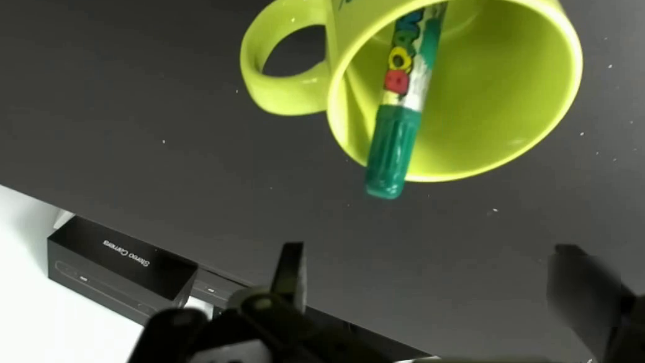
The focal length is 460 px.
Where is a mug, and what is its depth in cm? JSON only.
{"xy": [504, 85], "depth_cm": 18.3}
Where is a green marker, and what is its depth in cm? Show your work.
Location: (418, 26)
Edges: (383, 94), (424, 102)
Apparent size = sqrt((424 - 383)^2 + (102 - 94)^2) = 42 px
Real size ≈ 1.5 cm
Distance = focal length * real size / apparent size = 460 * 1.5 / 42 = 16.4 cm
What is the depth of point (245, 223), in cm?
38.7
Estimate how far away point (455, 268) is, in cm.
46.5
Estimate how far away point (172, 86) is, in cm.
26.7
